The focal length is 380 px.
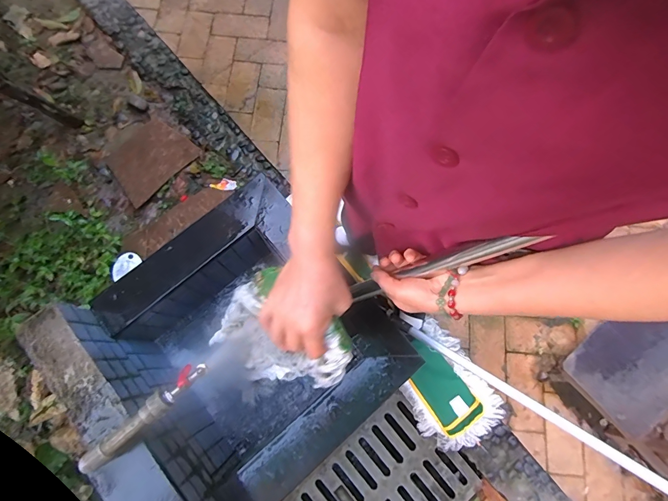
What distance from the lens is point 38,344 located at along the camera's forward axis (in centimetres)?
75.5

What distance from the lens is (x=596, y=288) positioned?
1.055ft

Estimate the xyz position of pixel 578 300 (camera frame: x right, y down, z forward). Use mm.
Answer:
(217, 44, 334)

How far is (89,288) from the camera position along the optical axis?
4.007ft

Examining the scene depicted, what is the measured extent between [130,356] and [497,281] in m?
0.869

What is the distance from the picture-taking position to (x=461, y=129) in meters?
0.200

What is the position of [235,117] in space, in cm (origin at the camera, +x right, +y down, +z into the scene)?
(-37.3, -50.2, 141.8)

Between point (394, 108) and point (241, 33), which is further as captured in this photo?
point (241, 33)

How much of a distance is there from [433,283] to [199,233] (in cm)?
71.8

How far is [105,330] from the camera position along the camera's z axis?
0.890 m

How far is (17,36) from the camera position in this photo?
58.25 inches

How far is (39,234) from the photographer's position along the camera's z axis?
1.274m

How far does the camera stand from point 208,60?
58.81 inches

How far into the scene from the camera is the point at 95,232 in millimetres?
1273

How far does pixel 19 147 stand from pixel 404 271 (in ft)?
5.179

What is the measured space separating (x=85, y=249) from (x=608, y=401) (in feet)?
5.384

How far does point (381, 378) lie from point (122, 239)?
0.984 metres

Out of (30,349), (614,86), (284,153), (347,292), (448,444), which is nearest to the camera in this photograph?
(614,86)

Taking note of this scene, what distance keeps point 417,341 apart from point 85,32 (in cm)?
174.2

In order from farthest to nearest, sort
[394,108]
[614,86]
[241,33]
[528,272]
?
[241,33]
[528,272]
[394,108]
[614,86]

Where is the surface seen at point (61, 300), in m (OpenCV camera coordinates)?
(-0.863, 0.158, 1.193)

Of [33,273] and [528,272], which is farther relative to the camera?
[33,273]

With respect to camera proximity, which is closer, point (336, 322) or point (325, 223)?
point (325, 223)
